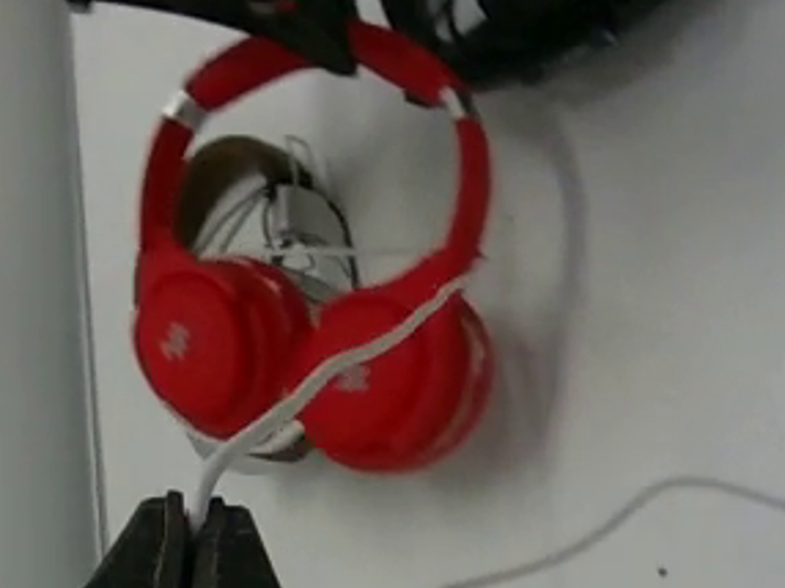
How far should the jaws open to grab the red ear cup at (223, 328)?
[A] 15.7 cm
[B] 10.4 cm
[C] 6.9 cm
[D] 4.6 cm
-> C
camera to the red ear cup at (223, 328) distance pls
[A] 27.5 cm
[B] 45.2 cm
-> B
